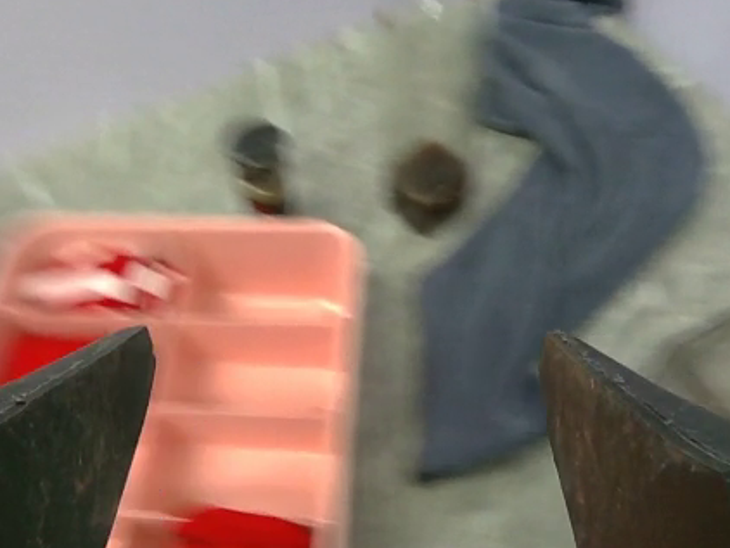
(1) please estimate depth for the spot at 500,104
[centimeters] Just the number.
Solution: 57.3
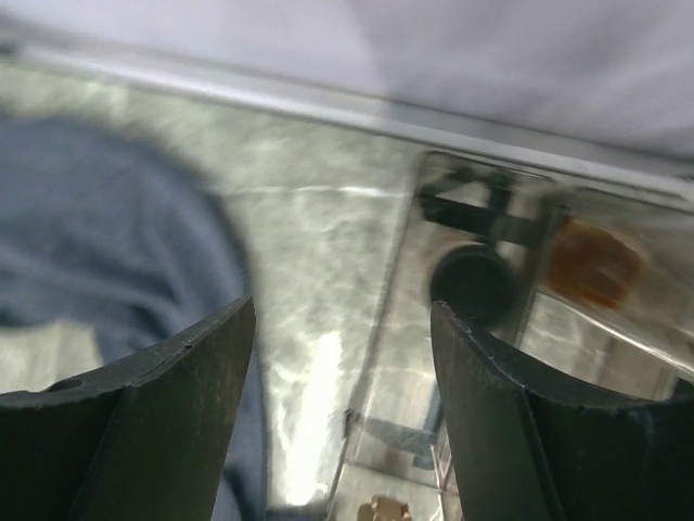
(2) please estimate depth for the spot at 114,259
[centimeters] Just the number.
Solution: 29.8
